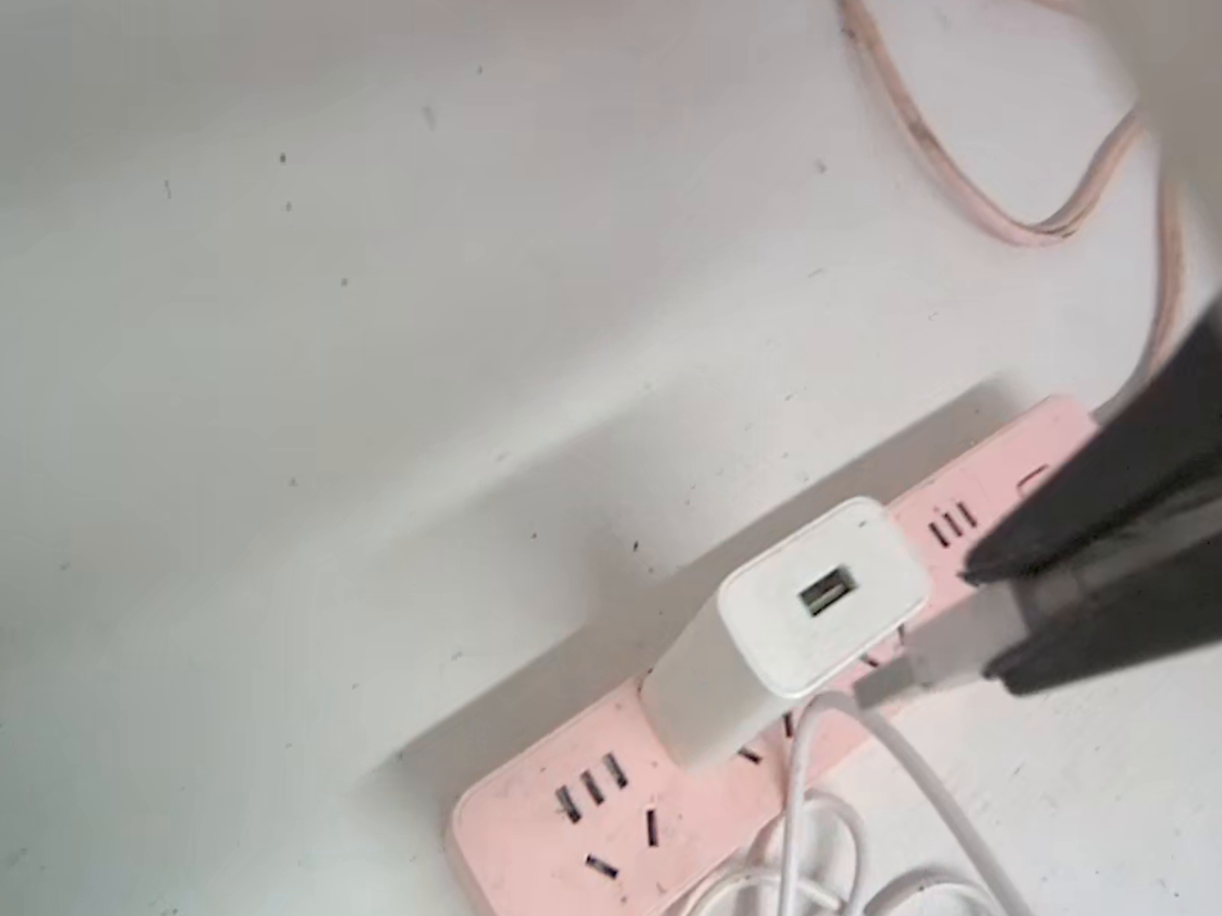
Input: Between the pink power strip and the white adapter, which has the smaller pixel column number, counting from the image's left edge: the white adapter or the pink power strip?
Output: the pink power strip
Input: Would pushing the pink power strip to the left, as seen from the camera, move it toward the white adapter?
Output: no
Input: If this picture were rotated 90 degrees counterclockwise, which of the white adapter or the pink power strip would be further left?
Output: the white adapter
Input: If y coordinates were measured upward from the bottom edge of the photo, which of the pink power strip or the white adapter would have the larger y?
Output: the white adapter
